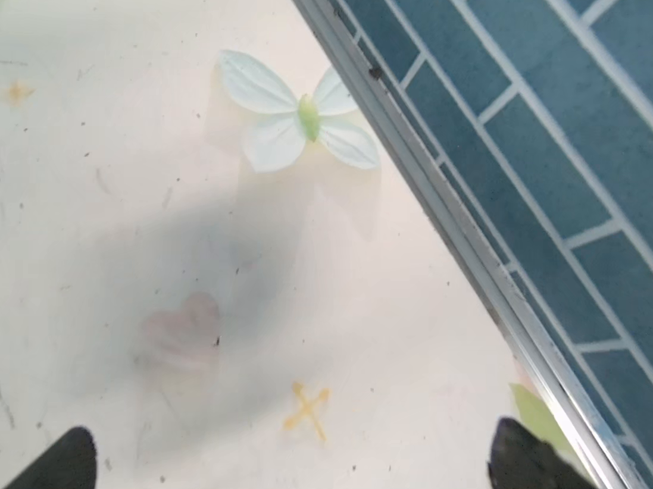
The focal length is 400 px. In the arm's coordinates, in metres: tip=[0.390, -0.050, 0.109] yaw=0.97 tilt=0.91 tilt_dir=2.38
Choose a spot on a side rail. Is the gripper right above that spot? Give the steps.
Side rail: pixel (416, 162)
Going straight down, the gripper lands at: (238, 426)
Offset right in the picture ≈ 0.129 m
Offset up in the picture ≈ 0.160 m
Picture right, in the arm's axes = (cos(yaw), sin(yaw)) = (cos(0.97), sin(0.97)) = (0.565, 0.825)
Picture up, in the arm's axes = (-sin(yaw), cos(yaw)) = (-0.825, 0.565)
Move = offset right × picture right + offset up × picture up = 0.129 × (0.565, 0.825) + 0.160 × (-0.825, 0.565) = (-0.059, 0.197) m
New position = tip + move = (0.390, -0.050) + (-0.059, 0.197) = (0.331, 0.147) m
Distance to move = √((-0.059)² + 0.197²) = 0.206 m
Lined up (within 0.02 m)? 0.206 ≥ 0.02, so no
